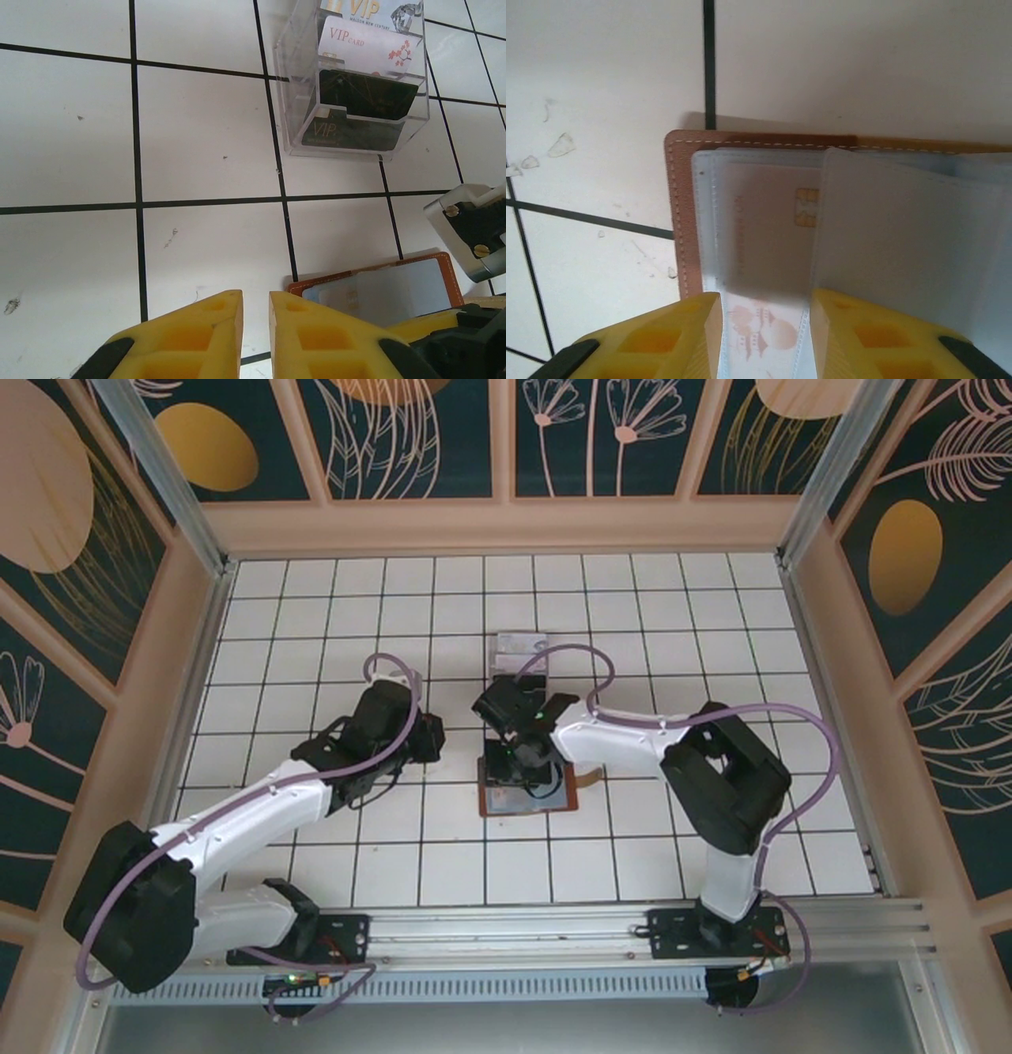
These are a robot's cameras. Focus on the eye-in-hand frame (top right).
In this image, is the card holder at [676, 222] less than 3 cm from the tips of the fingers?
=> no
